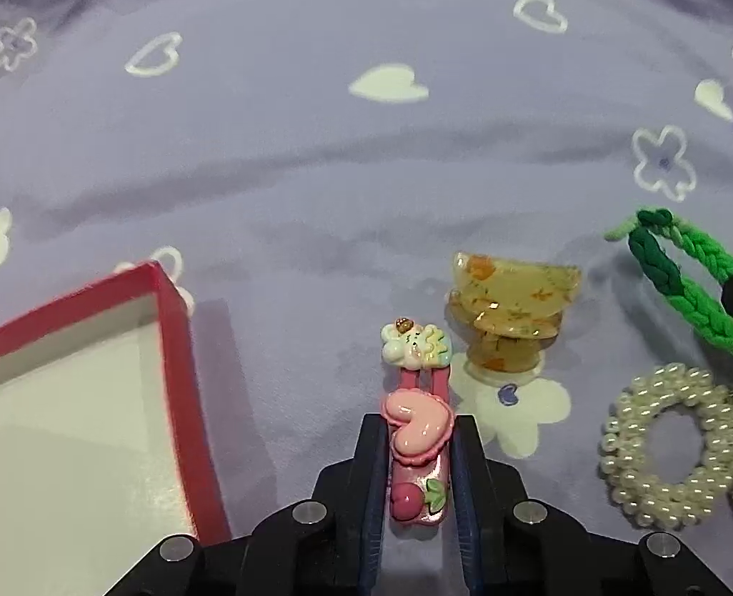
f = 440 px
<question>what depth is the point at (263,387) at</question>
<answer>About 14.4 cm</answer>
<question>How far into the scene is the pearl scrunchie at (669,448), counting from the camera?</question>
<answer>About 12.0 cm</answer>
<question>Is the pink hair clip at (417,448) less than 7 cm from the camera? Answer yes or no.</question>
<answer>No</answer>
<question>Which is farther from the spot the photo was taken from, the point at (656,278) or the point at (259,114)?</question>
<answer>The point at (259,114)</answer>
